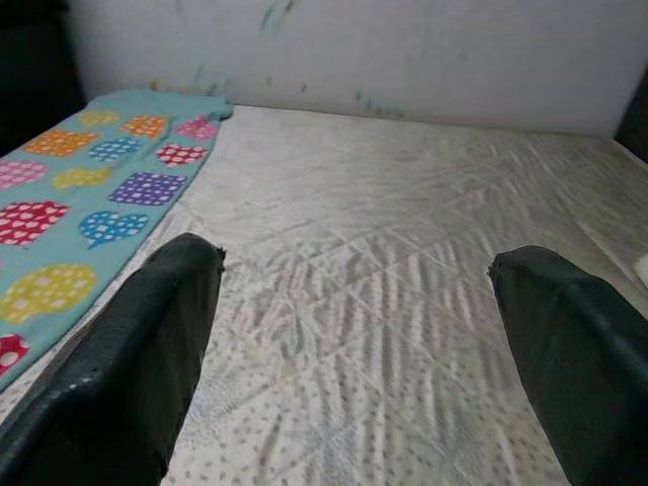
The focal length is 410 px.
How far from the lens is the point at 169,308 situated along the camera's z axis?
0.070 m

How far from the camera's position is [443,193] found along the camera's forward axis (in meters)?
0.973

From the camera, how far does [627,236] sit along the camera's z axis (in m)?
0.879

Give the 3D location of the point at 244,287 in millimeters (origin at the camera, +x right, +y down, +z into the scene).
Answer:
(-130, 79, 681)

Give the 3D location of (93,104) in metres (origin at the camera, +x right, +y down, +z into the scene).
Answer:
(-0.712, -0.417, 1.277)

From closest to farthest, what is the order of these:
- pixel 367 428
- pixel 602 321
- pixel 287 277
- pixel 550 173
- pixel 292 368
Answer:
pixel 602 321 < pixel 367 428 < pixel 292 368 < pixel 287 277 < pixel 550 173

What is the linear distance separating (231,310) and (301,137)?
0.703 metres

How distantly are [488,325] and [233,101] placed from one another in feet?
3.768

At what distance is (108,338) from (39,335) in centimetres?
64.2

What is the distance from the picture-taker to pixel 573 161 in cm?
116.6

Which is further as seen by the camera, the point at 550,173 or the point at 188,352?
the point at 550,173

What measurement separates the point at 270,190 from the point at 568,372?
89.4 cm

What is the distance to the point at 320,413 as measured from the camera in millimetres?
503

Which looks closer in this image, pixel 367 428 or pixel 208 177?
pixel 367 428

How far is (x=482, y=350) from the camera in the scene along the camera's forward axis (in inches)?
23.51

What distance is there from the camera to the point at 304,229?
32.40 inches

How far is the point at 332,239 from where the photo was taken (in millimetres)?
799

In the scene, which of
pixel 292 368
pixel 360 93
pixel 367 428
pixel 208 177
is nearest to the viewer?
pixel 367 428

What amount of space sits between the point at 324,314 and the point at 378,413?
176 millimetres

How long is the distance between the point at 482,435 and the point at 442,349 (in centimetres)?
12.8

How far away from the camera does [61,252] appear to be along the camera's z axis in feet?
2.380

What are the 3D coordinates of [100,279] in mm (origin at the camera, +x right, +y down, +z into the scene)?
(-364, 67, 674)

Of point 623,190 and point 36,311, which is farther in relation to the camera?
point 623,190
